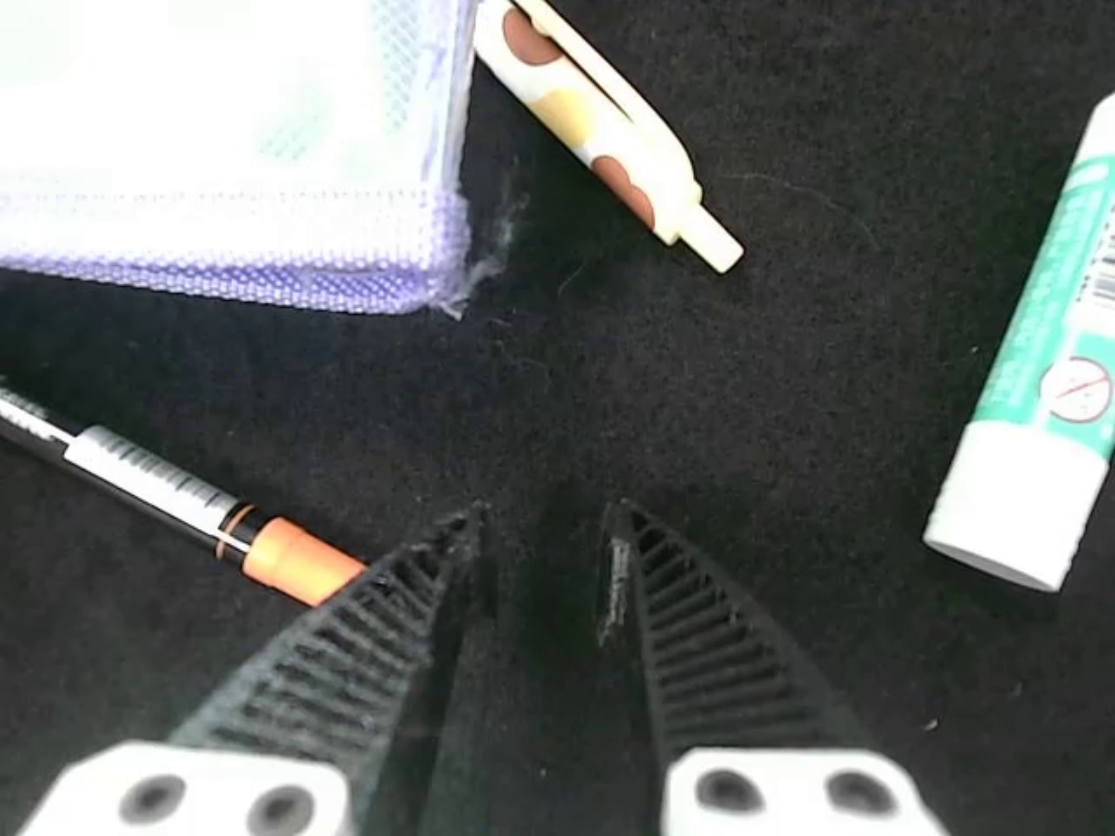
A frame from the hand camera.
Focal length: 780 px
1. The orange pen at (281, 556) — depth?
about 13.2 centimeters
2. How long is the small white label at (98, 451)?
about 3.0 centimeters
